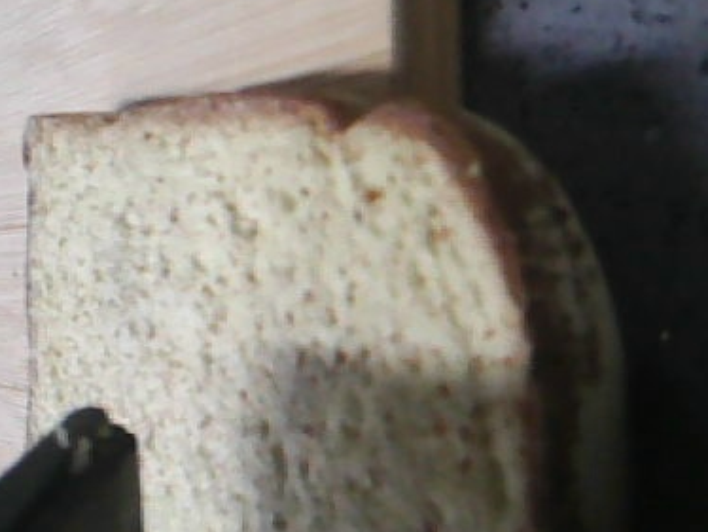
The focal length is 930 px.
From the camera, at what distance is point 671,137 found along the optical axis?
4.99 inches

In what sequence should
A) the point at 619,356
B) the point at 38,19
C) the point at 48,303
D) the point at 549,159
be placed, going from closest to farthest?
the point at 619,356 → the point at 549,159 → the point at 48,303 → the point at 38,19

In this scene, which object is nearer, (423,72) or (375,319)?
(375,319)

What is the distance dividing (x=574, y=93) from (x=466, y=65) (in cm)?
2.3

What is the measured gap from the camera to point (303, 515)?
0.433ft

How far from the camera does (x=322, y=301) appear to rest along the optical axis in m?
0.128

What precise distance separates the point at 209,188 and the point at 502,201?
59mm

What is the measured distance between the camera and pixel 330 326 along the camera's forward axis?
0.127m

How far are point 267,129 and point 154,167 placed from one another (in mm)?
35

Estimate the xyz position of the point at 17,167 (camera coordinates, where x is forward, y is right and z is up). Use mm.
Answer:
(261, -94, 28)

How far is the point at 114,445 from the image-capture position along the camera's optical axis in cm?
10.3

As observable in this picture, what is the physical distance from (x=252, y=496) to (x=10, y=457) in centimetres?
15.0

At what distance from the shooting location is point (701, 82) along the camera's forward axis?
123mm

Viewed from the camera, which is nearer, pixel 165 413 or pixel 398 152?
pixel 398 152

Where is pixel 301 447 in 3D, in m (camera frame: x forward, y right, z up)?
(0.132, -0.007, -0.025)

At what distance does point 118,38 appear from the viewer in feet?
0.704

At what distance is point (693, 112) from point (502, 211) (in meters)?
0.037

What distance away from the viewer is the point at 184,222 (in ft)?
0.509

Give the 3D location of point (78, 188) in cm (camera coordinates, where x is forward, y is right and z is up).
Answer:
(18.8, -5.6, 1.6)

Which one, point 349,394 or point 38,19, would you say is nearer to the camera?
point 349,394

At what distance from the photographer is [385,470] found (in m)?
0.119

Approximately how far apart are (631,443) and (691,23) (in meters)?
0.057

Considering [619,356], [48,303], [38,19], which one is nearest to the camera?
[619,356]
